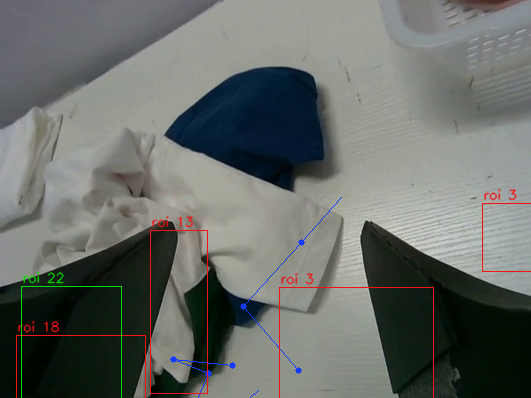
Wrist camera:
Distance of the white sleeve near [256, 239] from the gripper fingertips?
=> 18.6 cm
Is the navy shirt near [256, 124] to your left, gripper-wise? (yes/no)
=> Yes
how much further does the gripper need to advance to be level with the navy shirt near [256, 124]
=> 19.7 cm
